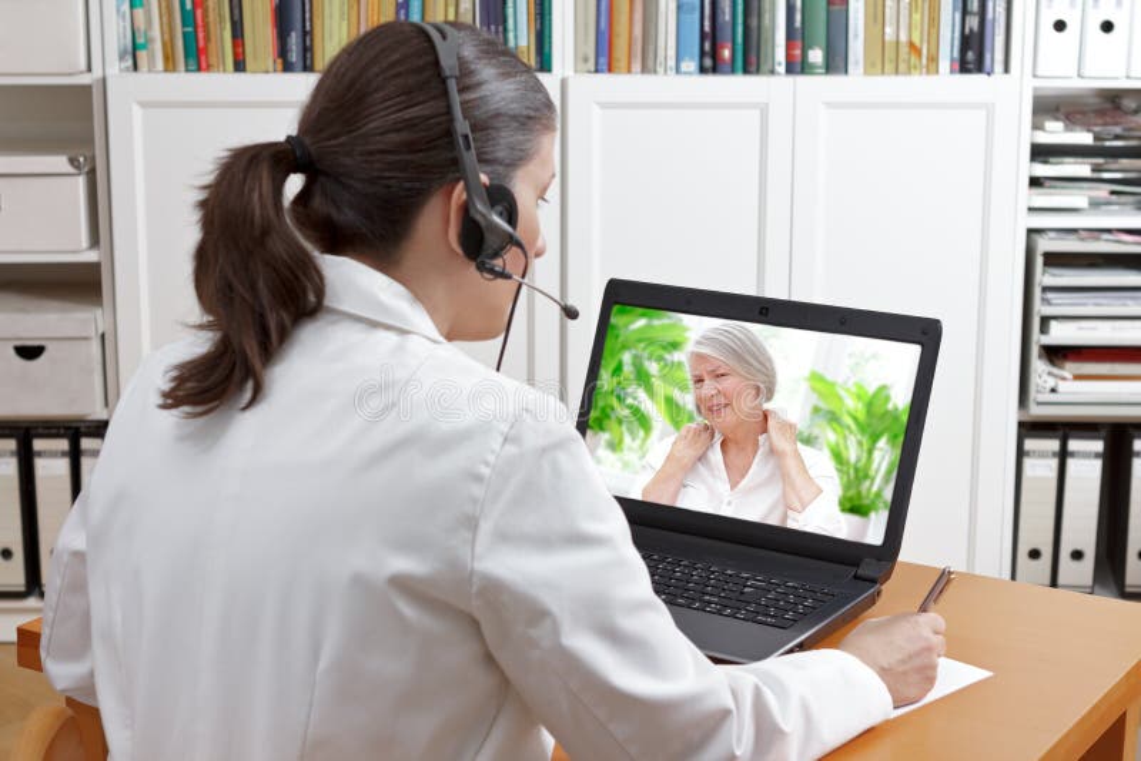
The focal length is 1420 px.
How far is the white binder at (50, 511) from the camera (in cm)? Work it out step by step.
Endpoints: (38, 439), (46, 579)
Actual span ≈ 28.8 cm
Apparent span = sqrt((46 - 38)^2 + (579 - 439)^2) = 140 px
Depth = focal length * actual span / apparent span = 1420 * 28.8 / 140 = 292.1 cm
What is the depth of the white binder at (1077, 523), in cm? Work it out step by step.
Endpoints: (1085, 437), (1072, 589)
Actual span ≈ 31.2 cm
Apparent span = sqrt((1085 - 1072)^2 + (589 - 437)^2) = 153 px
Depth = focal length * actual span / apparent span = 1420 * 31.2 / 153 = 289.6 cm
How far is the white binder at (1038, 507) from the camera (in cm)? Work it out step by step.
Endpoints: (1036, 433), (1033, 583)
Actual span ≈ 30.8 cm
Apparent span = sqrt((1036 - 1033)^2 + (583 - 433)^2) = 150 px
Depth = focal length * actual span / apparent span = 1420 * 30.8 / 150 = 291.6 cm
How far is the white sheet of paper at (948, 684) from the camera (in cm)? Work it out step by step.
Endpoints: (891, 716), (993, 673)
Actual span ≈ 9.8 cm
Apparent span = sqrt((993 - 891)^2 + (716 - 673)^2) = 111 px
Depth = focal length * actual span / apparent span = 1420 * 9.8 / 111 = 125.4 cm
